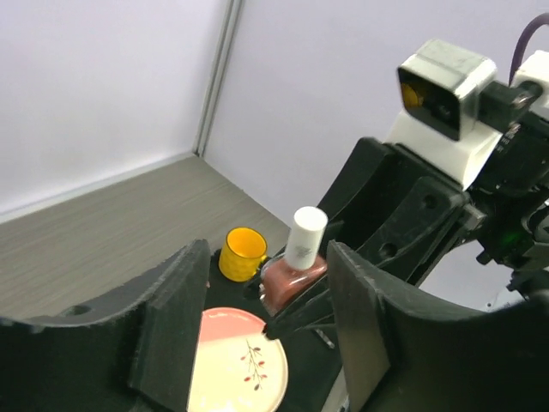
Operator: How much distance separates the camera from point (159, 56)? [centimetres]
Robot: The depth is 75.8 cm.
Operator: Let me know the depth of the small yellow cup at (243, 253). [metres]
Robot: Somewhere near 0.734 m.
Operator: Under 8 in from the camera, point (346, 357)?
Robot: Yes
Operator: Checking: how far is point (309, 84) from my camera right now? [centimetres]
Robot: Roughly 80.1 cm from the viewpoint.
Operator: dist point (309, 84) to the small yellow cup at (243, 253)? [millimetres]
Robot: Roughly 426 mm in a straight line.
